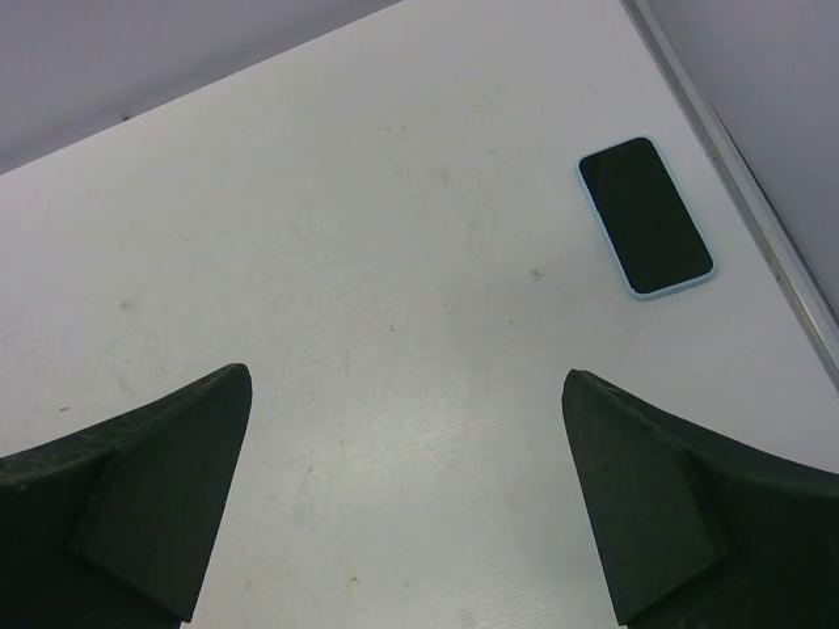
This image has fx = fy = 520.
What is the distance between the camera and the pale blue case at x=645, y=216 (millimeters)? A rough figure will do. Leave out the unit.
457
Sideways adjustment for the pale blue case (millimeters)? A rough figure will do. Leave out the unit. Use signs: + is left.
-207
